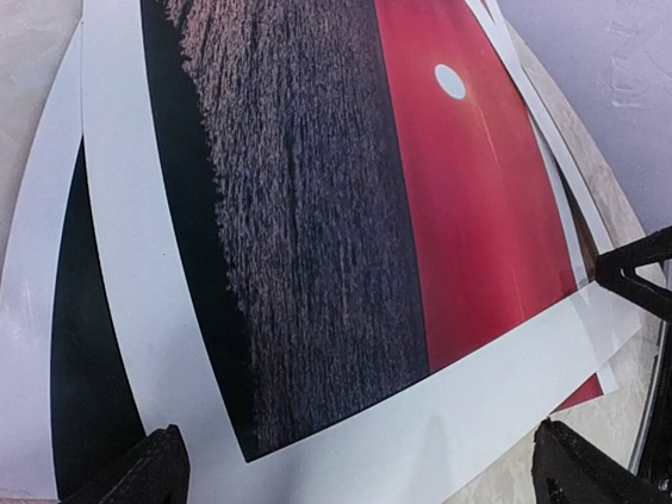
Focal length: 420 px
From the lens, point (8, 149) is about 10.8 cm away.
The depth of point (134, 340) is 11.0 cm.
Straight-line distance, point (69, 282) to point (229, 261): 5.1 cm.
